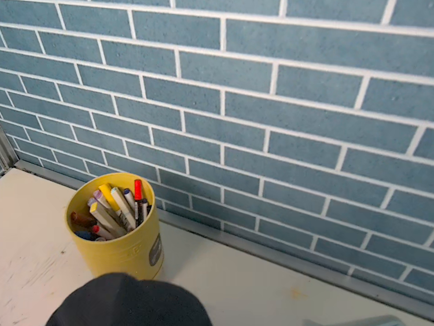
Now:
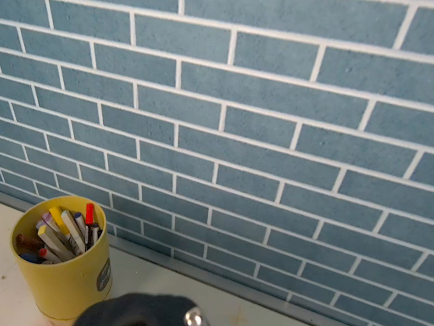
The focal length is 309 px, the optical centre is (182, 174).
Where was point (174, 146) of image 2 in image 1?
[220, 114]
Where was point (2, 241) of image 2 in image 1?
[58, 219]
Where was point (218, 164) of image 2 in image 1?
[269, 131]
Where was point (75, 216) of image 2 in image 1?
[124, 192]
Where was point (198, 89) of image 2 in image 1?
[246, 49]
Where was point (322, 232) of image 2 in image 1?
[392, 200]
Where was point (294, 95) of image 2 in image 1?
[361, 44]
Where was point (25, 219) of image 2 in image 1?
[77, 197]
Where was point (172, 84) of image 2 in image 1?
[217, 46]
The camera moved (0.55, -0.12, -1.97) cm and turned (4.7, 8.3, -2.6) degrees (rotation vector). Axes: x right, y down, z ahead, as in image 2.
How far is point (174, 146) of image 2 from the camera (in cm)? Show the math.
Match in image 1: (220, 114)
Lens distortion: small
Without the rotation = (220, 114) rotated by (-4.7, -8.3, 2.6) degrees = (177, 141)
Shift in y = 141 − 146 = -5 px, too small to triangulate
Estimated depth ≈ 45.2 cm
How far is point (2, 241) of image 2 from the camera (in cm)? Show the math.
Match in image 1: (58, 219)
Lens distortion: small, but non-square pixels can throw off triangulation
Estimated depth ≈ 58.5 cm
